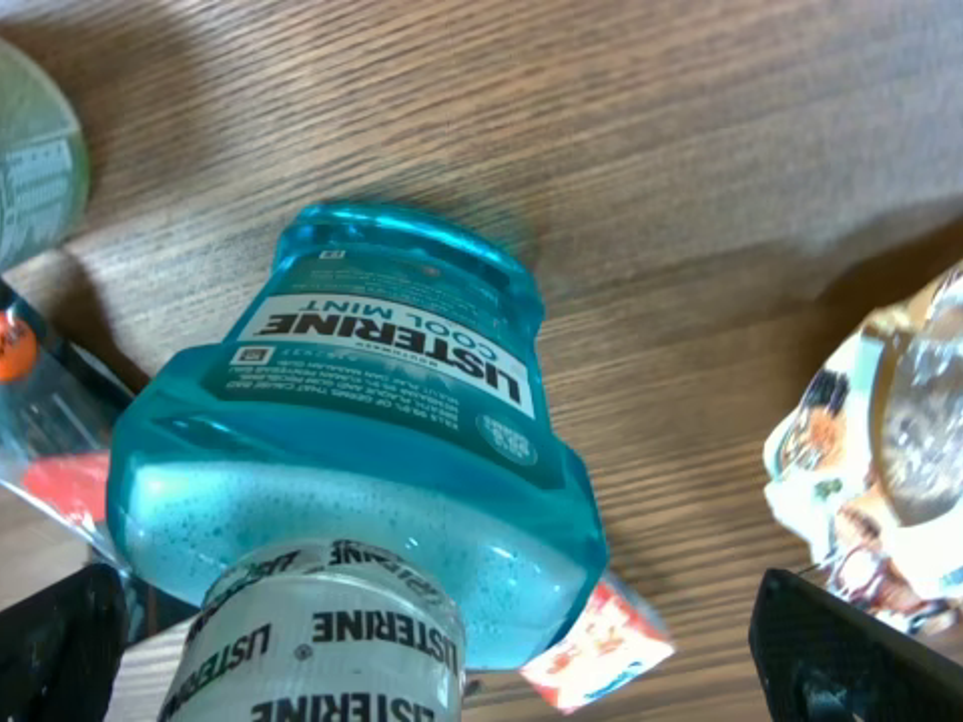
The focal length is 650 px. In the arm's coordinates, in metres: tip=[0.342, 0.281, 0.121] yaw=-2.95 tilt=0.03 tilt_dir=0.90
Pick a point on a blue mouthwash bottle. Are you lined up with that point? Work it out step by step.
Blue mouthwash bottle: at (346, 430)
Spot straight below the gripper: (438, 588)
Error right in the picture ≈ -0.014 m
Error up in the picture ≈ 0.021 m
Picture right, in the arm's axes = (cos(yaw), sin(yaw)) = (cos(-2.95), sin(-2.95)) = (-0.982, -0.190)
Picture up, in the arm's axes = (-sin(yaw), cos(yaw)) = (0.190, -0.982)
Move = error right · picture right + error up · picture up = -0.014 · (-0.982, -0.190) + 0.021 · (0.190, -0.982) = (0.018, -0.018) m
Goal = tip + move = (0.342, 0.281) + (0.018, -0.018) = (0.360, 0.263) m
Length of the move = √(0.018² + (-0.018)²) = 0.025 m
Lined up (within 0.02 m)? 0.025 ≥ 0.02, so no
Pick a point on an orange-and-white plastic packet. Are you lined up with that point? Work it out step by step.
Orange-and-white plastic packet: at (616, 642)
Spot straight below the gripper: (438, 588)
Error right in the picture ≈ 0.065 m
Error up in the picture ≈ -0.128 m
Picture right, in the arm's axes = (cos(yaw), sin(yaw)) = (cos(-2.95), sin(-2.95)) = (-0.982, -0.190)
Picture up, in the arm's axes = (-sin(yaw), cos(yaw)) = (0.190, -0.982)
Move = error right · picture right + error up · picture up = 0.065 · (-0.982, -0.190) + (-0.128) · (0.190, -0.982) = (-0.088, 0.113) m
Goal = tip + move = (0.342, 0.281) + (-0.088, 0.113) = (0.254, 0.394) m
Length of the move = √((-0.088)² + 0.113²) = 0.143 m
Lined up (within 0.02 m)? 0.143 ≥ 0.02, so no
